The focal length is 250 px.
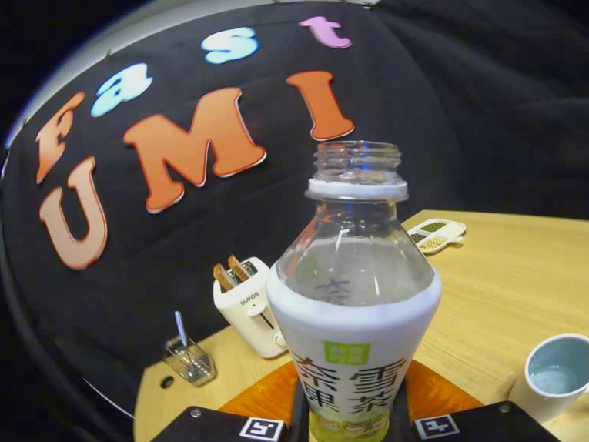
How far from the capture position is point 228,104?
651 mm

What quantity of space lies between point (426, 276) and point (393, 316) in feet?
0.066

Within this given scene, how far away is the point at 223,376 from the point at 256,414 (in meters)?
0.410

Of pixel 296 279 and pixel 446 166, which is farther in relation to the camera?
pixel 446 166

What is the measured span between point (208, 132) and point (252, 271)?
1.469ft

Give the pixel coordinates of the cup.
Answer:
(560, 375)

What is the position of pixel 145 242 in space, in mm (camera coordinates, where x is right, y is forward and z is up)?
(-396, 579, -46)

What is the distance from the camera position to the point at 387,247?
0.070 m

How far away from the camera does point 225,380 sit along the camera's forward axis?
1.201ft

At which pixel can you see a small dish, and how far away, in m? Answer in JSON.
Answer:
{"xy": [437, 235], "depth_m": 0.570}

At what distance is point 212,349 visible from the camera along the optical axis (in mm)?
497

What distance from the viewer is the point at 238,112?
660 millimetres

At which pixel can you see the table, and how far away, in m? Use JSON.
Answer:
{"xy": [528, 289], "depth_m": 0.264}

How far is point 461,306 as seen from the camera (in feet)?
1.038

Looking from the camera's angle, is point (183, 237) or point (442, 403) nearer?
point (442, 403)

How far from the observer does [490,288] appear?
1.038 feet

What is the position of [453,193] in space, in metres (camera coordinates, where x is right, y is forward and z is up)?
(0.688, 0.957, 0.162)

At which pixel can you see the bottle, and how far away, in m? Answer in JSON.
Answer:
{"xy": [355, 304], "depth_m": 0.062}

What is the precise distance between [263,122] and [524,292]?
774mm

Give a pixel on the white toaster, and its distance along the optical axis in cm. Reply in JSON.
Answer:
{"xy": [247, 313], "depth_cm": 37.0}

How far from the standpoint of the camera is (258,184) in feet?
2.219

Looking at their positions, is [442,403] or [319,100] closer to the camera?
[442,403]
